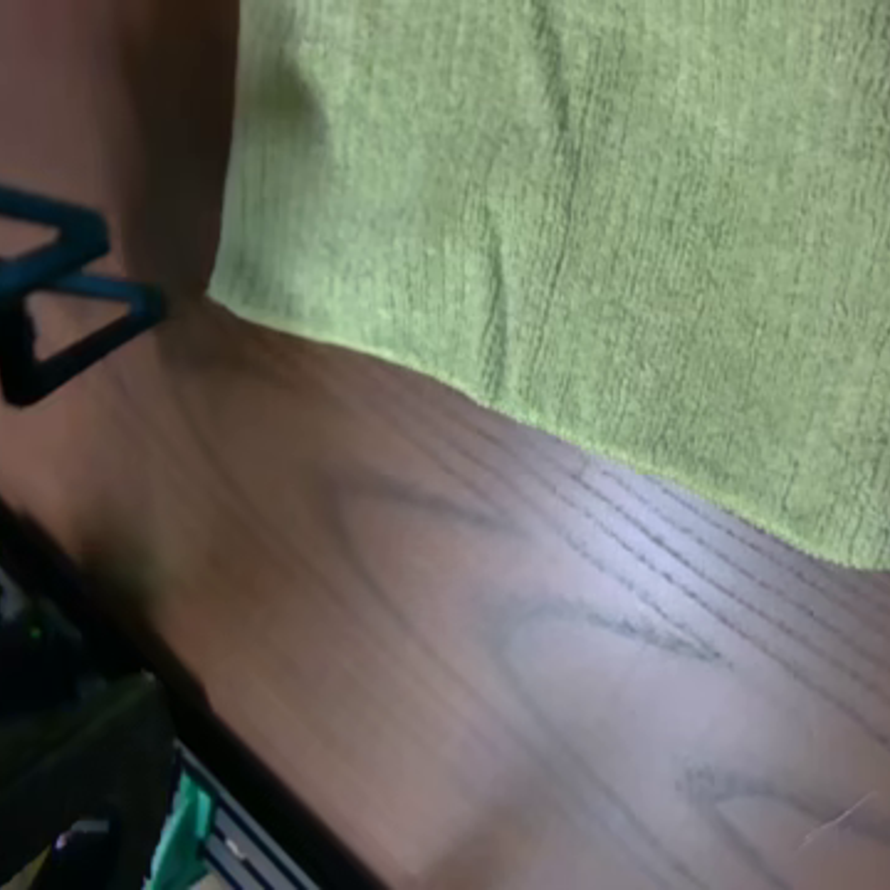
Q: How far ahead along the tool axis is the green cloth seen at (592, 201) from the TCP, in cm?
A: 18.8 cm
Q: What's the vertical misalignment between the gripper heading and the green cloth seen at (592, 201), seen in the wrist cam, in cm?
A: up by 3.5 cm
Q: to reach the green cloth seen at (592, 201) do the jaws go right? Yes or no?
A: yes
